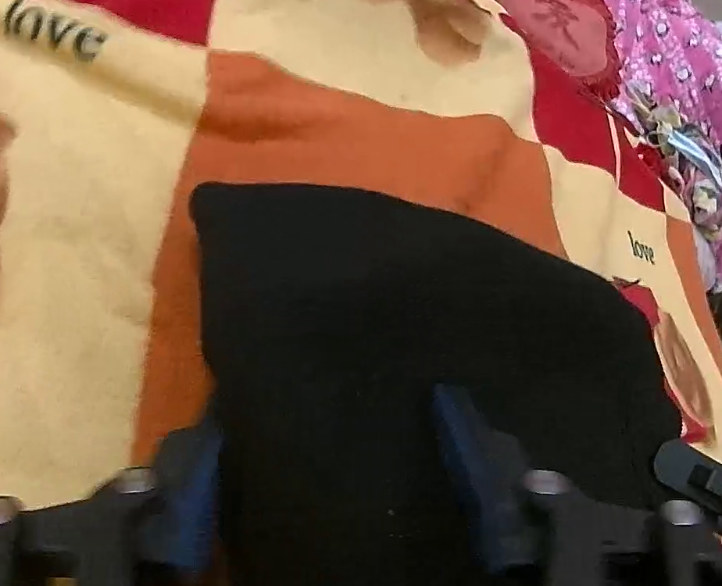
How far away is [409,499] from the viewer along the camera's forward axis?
0.112 m

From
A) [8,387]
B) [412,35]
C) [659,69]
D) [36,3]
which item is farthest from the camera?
[659,69]

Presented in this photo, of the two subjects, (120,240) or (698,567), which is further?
(120,240)

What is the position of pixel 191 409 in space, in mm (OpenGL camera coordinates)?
(-46, -32, -122)

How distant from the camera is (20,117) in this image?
13.2cm

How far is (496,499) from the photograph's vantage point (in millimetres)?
82

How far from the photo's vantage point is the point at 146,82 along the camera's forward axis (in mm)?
169

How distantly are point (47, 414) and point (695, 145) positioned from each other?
3.729 ft

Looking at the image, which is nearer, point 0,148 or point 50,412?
point 50,412

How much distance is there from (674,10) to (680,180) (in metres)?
0.714

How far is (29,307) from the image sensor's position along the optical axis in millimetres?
108

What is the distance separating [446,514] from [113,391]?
0.091 meters

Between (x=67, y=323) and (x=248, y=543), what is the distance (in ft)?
0.246

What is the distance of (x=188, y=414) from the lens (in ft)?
0.397

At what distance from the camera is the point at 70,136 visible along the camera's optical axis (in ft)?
0.466

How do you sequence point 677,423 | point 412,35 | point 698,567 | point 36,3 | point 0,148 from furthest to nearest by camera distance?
1. point 412,35
2. point 677,423
3. point 36,3
4. point 0,148
5. point 698,567

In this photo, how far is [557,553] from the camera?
0.063m

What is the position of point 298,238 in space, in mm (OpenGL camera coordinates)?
(-19, 17, -146)

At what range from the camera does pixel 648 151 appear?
2.483 feet

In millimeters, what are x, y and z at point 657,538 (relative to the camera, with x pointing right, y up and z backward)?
(52, -43, -65)

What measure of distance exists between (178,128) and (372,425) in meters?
0.135

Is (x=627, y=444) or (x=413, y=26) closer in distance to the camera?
(x=627, y=444)

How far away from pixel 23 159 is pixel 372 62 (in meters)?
0.212
